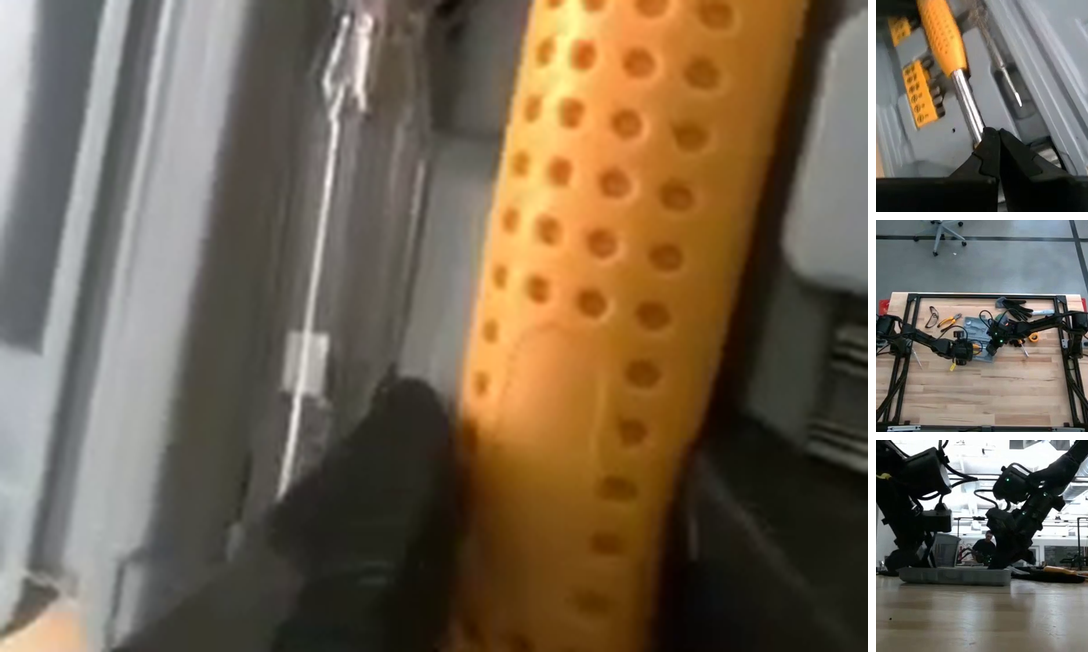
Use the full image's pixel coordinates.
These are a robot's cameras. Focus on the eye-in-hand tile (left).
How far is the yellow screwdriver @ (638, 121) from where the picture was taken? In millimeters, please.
80
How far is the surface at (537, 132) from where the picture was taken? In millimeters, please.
83
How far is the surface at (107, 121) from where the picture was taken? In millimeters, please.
106
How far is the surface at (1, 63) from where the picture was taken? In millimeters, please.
116
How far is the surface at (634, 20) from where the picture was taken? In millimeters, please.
78
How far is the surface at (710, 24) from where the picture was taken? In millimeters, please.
78
